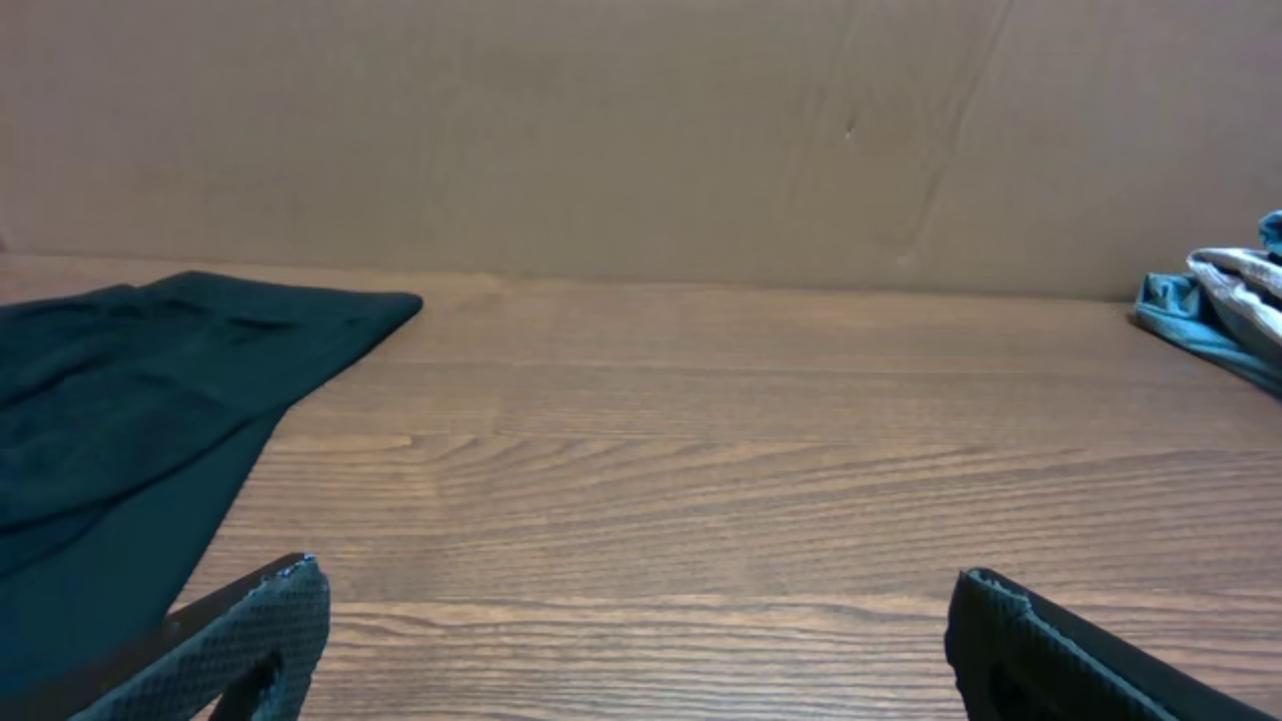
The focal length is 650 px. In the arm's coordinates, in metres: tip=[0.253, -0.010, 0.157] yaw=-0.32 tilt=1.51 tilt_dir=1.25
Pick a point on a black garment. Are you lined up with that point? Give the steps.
Black garment: at (157, 371)
Going straight down, the gripper lands: below the image
Error right in the image ≈ -0.292 m
Error up in the image ≈ 0.279 m
Image right, in the arm's axes = (cos(yaw), sin(yaw)) = (cos(-0.32), sin(-0.32)) = (0.949, -0.315)
Image up, in the arm's axes = (-sin(yaw), cos(yaw)) = (0.315, 0.949)
Move = error right × image right + error up × image up = -0.292 × (0.949, -0.315) + 0.279 × (0.315, 0.949) = (-0.189, 0.357) m
Target = tip + move = (0.253, -0.010) + (-0.189, 0.357) = (0.064, 0.347) m
Length of the move = √((-0.189)² + 0.357²) = 0.404 m
Lined up (within 0.02 m)? 0.404 ≥ 0.02, so no
